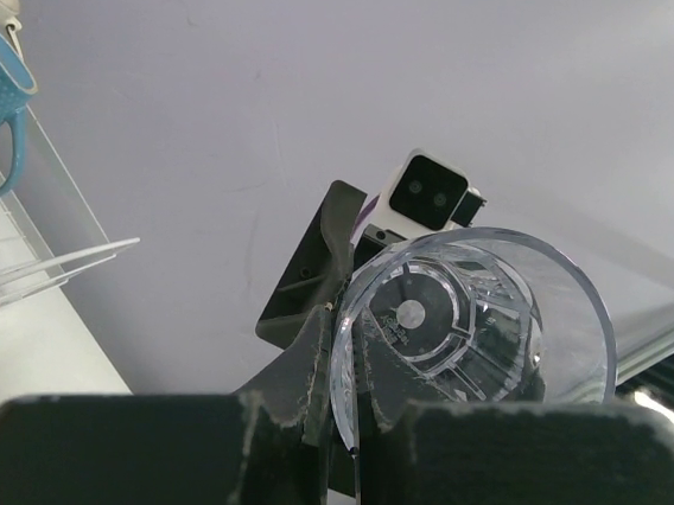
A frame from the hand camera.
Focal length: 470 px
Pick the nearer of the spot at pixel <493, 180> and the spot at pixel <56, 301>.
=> spot at pixel <56, 301>
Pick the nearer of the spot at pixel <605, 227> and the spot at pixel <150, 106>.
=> spot at pixel <150, 106>
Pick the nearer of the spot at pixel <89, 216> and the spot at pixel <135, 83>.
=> spot at pixel <89, 216>
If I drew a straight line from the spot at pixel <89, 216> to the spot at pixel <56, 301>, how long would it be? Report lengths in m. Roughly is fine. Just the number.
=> 0.14
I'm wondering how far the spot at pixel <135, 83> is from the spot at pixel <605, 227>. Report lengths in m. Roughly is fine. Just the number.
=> 0.70
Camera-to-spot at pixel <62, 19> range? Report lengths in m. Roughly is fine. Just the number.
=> 0.54
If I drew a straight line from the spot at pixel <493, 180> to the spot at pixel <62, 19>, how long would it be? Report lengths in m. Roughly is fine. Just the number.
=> 0.58
